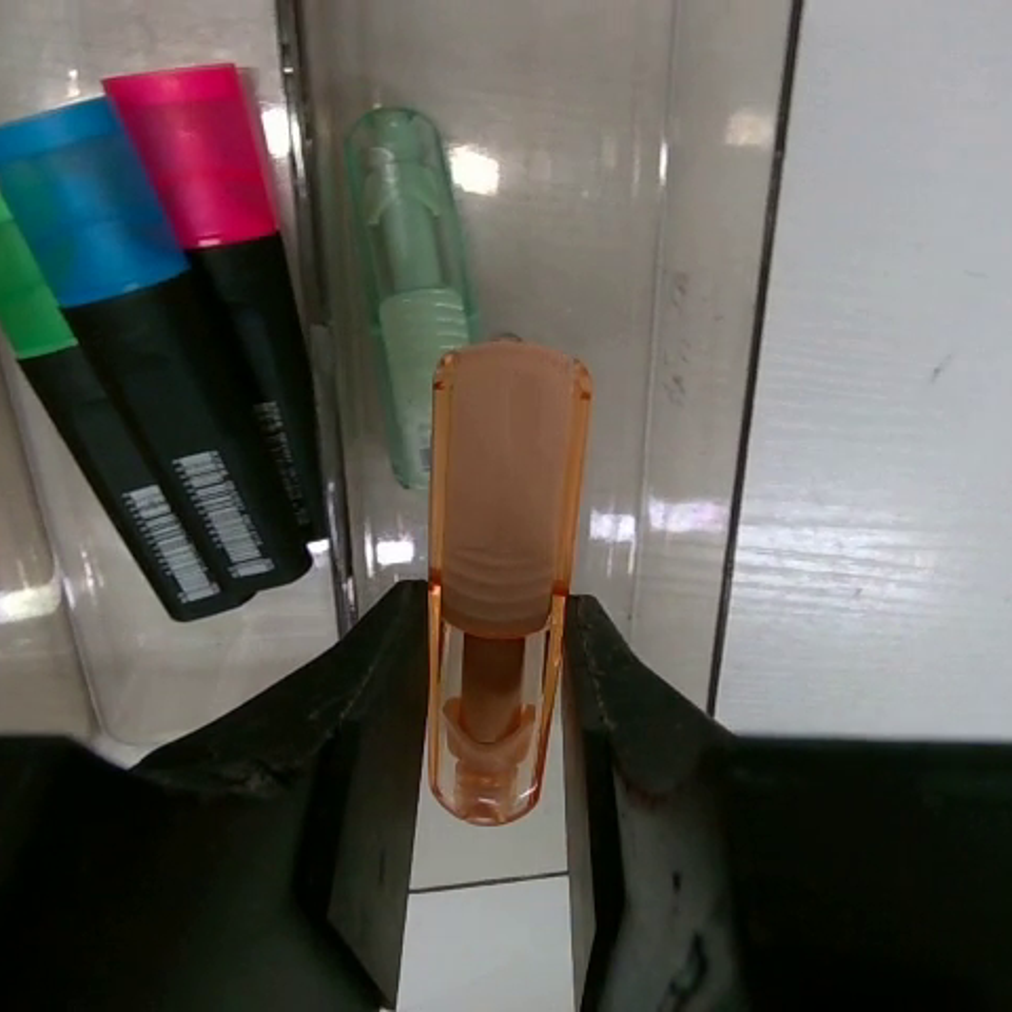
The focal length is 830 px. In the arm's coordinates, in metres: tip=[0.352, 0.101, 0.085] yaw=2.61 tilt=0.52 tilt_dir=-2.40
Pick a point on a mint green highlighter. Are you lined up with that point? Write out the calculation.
Mint green highlighter: pixel (410, 232)
Where the gripper would land: (495, 606)
Gap right in the picture ≈ -0.011 m
Gap up in the picture ≈ 0.060 m
Picture right, in the arm's axes = (cos(yaw), sin(yaw)) = (cos(2.61), sin(2.61)) = (-0.862, 0.507)
Picture up, in the arm's axes = (-sin(yaw), cos(yaw)) = (-0.507, -0.862)
Move = gap right × picture right + gap up × picture up = -0.011 × (-0.862, 0.507) + 0.060 × (-0.507, -0.862) = (-0.021, -0.057) m
New position = tip + move = (0.352, 0.101) + (-0.021, -0.057) = (0.331, 0.044) m
Length of the move = √((-0.021)² + (-0.057)²) = 0.061 m
Lined up (within 0.02 m)? 0.061 ≥ 0.02, so no
